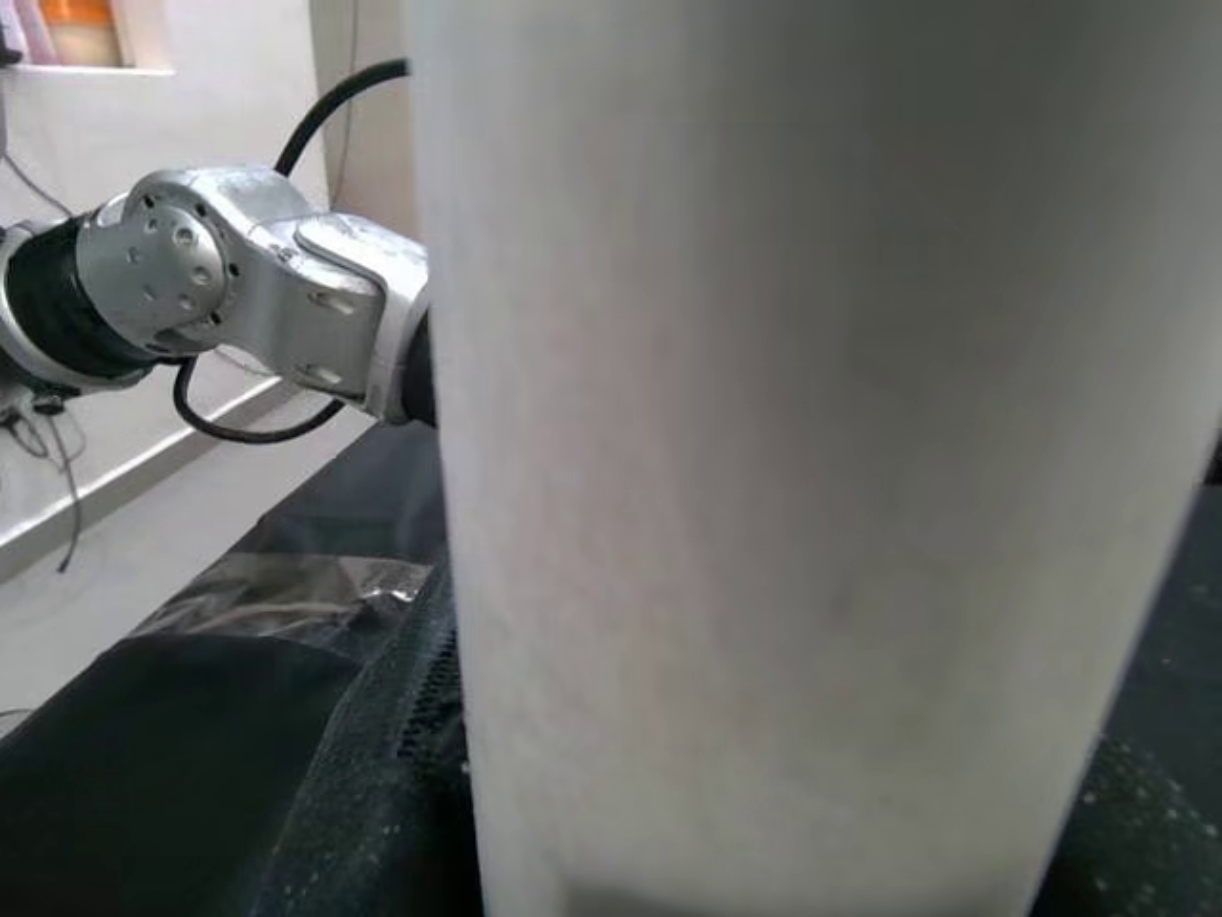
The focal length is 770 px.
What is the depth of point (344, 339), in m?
0.239
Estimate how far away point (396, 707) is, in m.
0.064
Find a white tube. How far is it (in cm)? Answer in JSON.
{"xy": [829, 316], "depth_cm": 4.5}
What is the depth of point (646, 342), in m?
0.048
